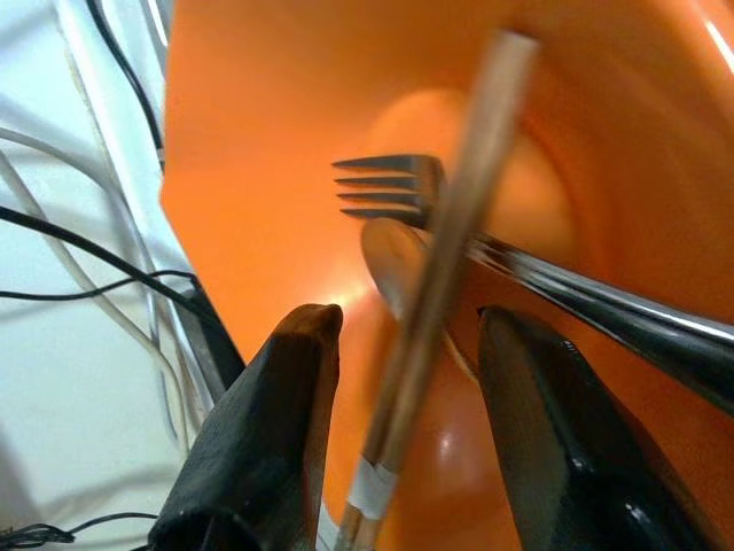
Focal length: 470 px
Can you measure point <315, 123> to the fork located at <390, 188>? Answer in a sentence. It's about 0.035 meters.
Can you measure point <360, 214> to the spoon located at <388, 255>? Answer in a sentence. It's about 0.021 meters.
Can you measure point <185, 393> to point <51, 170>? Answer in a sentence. It's about 0.209 meters.
